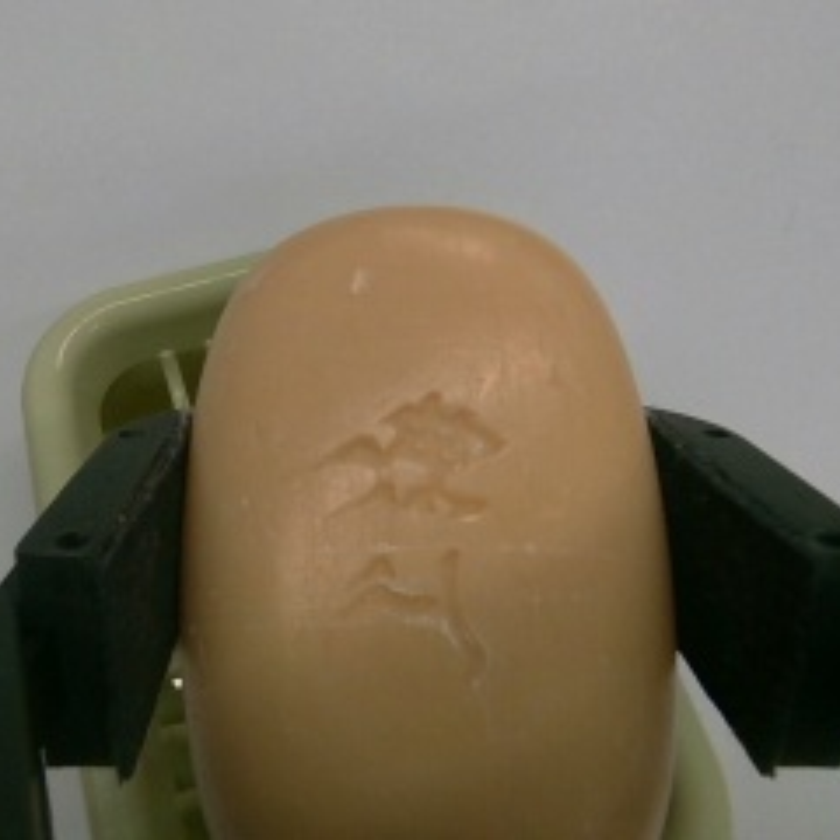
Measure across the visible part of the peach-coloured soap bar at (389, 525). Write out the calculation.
True size ≈ 5.1 cm
Endpoints: (190, 525), (663, 525)
Size in pixels = 663 - 190 = 473 px
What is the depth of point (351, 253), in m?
0.088
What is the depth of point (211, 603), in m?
0.078
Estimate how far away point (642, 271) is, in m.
0.177
